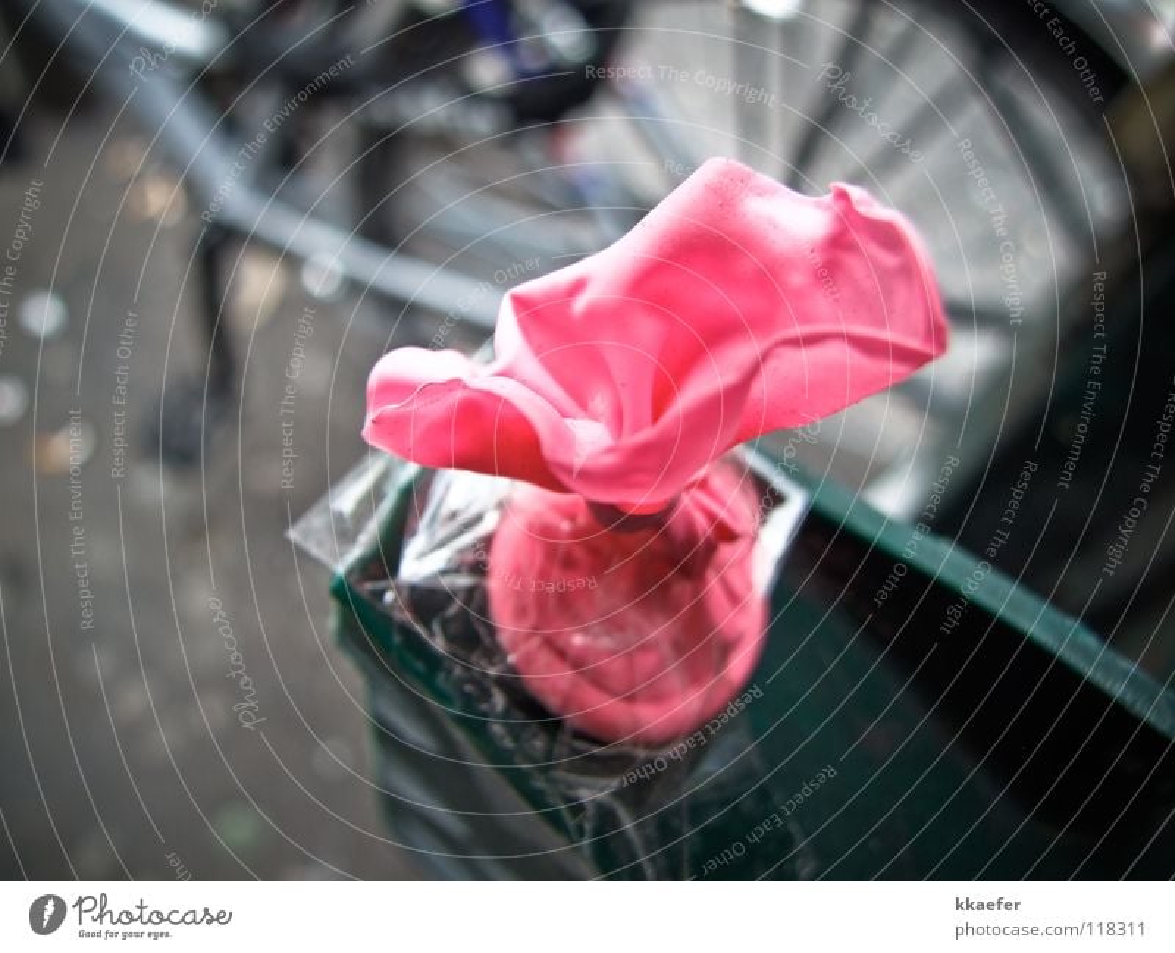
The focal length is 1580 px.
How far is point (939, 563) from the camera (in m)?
0.28
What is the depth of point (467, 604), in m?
0.26
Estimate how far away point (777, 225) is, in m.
0.23
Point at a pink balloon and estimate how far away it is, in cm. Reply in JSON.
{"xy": [658, 423], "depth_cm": 22.6}
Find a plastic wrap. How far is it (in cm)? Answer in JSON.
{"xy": [492, 705], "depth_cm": 26.5}
